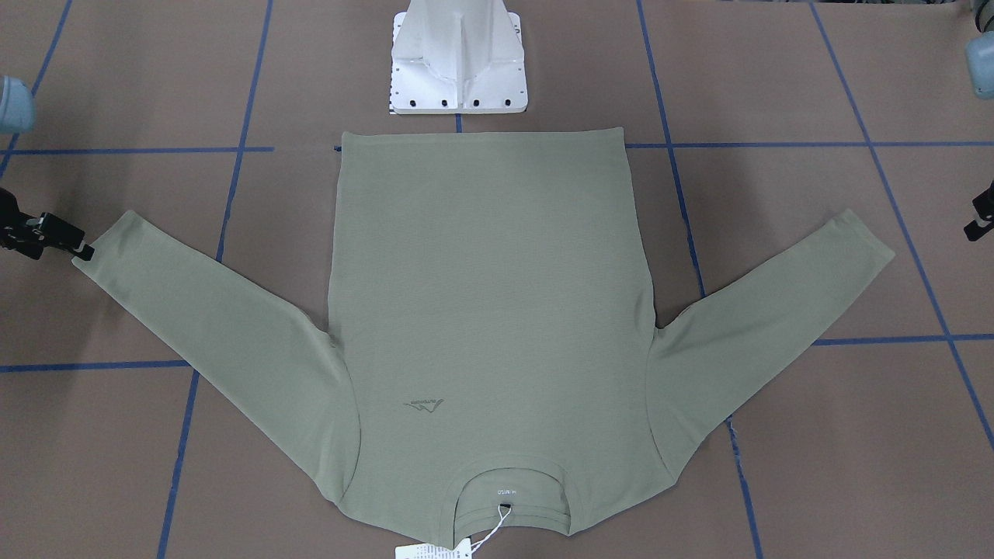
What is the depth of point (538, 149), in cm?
100.4
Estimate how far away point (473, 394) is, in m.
0.808
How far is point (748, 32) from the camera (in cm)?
116.7
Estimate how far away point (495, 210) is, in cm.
94.0
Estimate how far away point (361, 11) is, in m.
1.131
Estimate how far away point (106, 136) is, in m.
0.972
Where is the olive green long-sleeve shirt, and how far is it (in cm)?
(491, 312), 86.0 cm
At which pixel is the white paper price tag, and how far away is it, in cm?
(463, 550), 71.6 cm
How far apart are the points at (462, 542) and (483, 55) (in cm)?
83.8
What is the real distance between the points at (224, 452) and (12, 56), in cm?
91.5
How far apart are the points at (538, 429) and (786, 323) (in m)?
0.447
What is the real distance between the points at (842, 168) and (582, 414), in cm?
70.4
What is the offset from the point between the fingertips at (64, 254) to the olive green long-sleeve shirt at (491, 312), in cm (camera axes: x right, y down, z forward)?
65.1, 9.1, 4.4
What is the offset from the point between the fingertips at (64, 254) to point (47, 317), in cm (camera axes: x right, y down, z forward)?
-3.2, 9.7, 0.8
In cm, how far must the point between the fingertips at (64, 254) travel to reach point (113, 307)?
10.4
